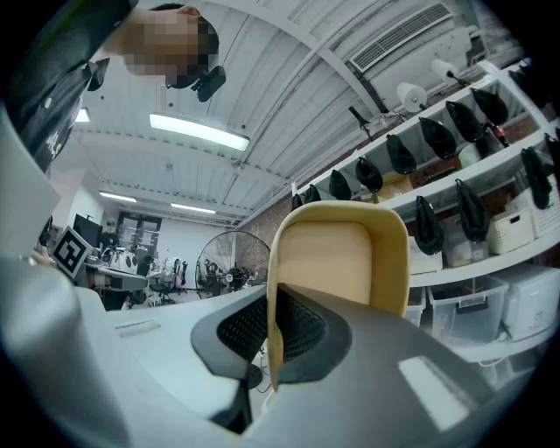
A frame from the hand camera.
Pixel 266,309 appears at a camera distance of 0.09 m.
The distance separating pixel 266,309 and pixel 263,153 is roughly 2.32 m.
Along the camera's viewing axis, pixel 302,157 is 2.15 m out.
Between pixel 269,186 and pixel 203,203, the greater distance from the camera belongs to pixel 203,203.
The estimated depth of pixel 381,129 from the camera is 1.11 m.
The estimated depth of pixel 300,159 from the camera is 2.21 m.
